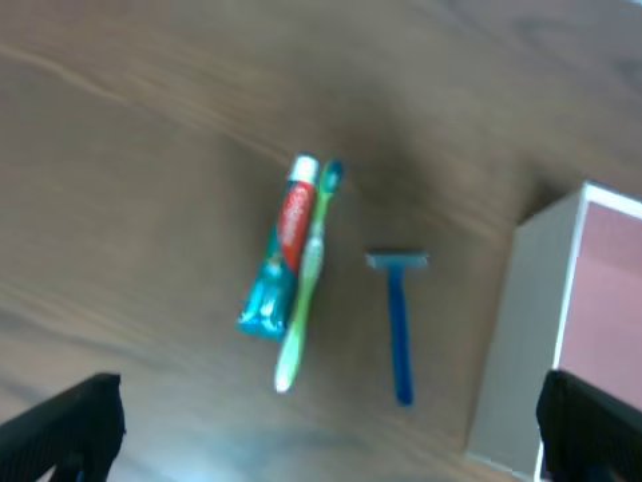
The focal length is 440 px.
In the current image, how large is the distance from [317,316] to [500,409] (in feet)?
0.47

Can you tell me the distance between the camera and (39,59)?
376 mm

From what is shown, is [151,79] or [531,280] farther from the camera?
[151,79]

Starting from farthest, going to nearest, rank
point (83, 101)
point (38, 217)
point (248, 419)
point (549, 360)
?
point (83, 101)
point (38, 217)
point (248, 419)
point (549, 360)

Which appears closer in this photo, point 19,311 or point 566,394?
point 566,394

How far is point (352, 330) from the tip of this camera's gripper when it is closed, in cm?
24.6

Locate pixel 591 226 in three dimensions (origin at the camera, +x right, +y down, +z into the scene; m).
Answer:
(0.207, -0.011, 0.329)

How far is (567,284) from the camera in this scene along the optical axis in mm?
271

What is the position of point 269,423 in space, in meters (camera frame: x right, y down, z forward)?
(-0.037, 0.131, 0.312)

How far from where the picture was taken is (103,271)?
1.084 feet

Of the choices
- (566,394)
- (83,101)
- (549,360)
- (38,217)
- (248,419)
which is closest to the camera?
(566,394)

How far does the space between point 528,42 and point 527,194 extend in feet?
0.56

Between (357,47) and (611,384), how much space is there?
367mm

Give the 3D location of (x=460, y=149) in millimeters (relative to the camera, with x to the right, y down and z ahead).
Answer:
(127, -83, 394)

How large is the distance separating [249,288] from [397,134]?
0.19 meters

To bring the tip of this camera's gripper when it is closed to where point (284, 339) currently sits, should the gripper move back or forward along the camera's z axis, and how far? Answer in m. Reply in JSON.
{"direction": "forward", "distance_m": 0.234}

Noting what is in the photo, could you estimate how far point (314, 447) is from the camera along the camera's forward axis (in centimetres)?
31.0

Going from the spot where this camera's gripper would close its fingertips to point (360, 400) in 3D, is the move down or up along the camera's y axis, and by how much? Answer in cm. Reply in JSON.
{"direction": "down", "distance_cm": 8.5}

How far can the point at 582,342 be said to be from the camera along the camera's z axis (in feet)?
1.16

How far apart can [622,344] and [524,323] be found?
0.402 feet

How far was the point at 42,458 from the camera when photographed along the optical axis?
7.4 cm

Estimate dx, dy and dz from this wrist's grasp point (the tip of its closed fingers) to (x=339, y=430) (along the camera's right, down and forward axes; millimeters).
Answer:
(14, 104, 220)

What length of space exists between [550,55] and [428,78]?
0.14 metres

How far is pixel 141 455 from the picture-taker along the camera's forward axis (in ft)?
0.97

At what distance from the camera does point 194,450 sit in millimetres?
302

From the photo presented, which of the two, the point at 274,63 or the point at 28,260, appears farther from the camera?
the point at 274,63

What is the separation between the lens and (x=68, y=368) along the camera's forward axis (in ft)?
1.01
